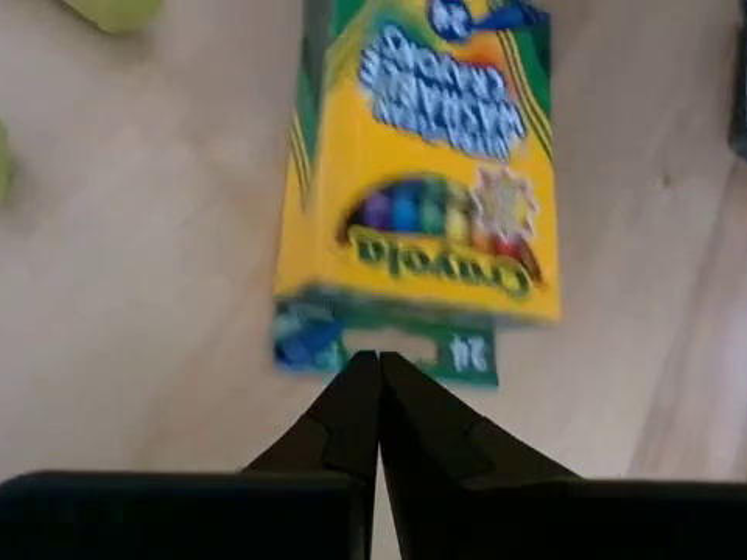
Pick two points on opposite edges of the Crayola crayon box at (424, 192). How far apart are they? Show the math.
Actual size: about 7.4 cm
Edges: (285, 192), (554, 192)
Apparent size = 554 - 285 = 269 px
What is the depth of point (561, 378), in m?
0.166
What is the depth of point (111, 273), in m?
0.121
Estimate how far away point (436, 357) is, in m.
0.149
